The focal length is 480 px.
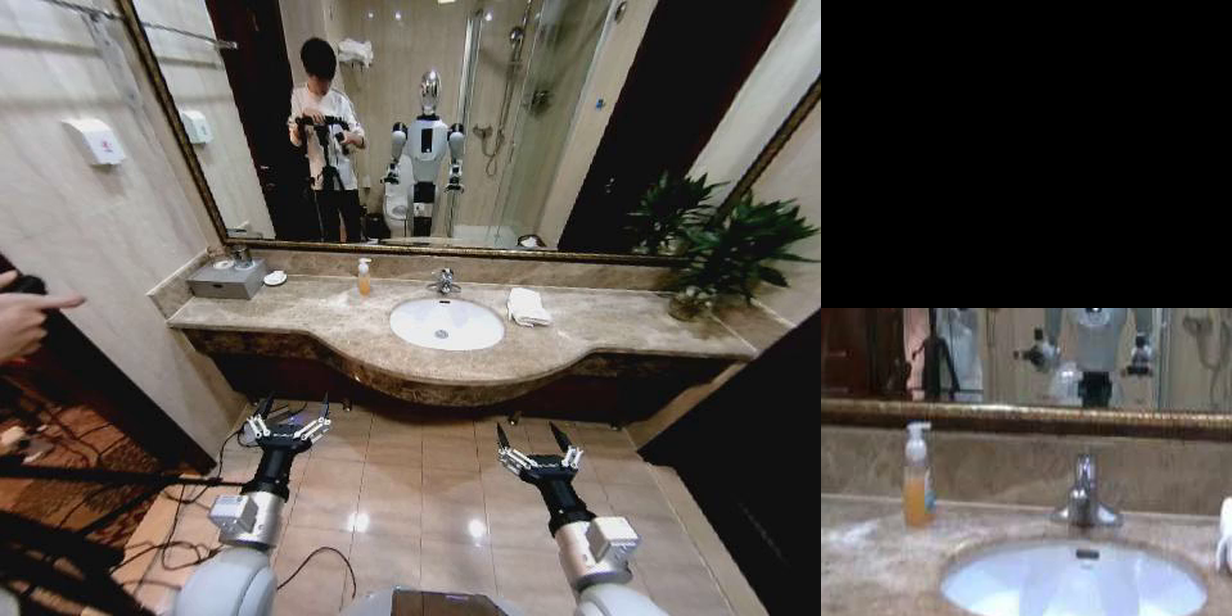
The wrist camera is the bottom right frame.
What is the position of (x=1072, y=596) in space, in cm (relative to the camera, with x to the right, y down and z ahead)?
(7.6, 16.3, 77.3)

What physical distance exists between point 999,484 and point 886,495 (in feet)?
0.890

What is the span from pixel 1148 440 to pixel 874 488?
640 mm

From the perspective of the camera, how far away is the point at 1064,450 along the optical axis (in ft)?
3.508

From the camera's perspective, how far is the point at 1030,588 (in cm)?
79.8

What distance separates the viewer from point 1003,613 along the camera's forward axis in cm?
72.4

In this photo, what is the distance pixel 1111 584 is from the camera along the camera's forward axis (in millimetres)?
803

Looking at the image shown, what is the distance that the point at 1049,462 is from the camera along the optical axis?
3.542ft

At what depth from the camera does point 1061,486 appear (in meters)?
1.082

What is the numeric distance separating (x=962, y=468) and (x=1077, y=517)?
295mm

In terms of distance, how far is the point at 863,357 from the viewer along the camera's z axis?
2.442 m

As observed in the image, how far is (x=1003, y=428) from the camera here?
1088 millimetres

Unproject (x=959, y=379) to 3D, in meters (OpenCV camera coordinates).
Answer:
(-0.287, -0.267, 2.170)

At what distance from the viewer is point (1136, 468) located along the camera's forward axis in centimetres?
104.1

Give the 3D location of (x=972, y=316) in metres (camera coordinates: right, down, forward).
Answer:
(-0.222, -0.463, 2.113)
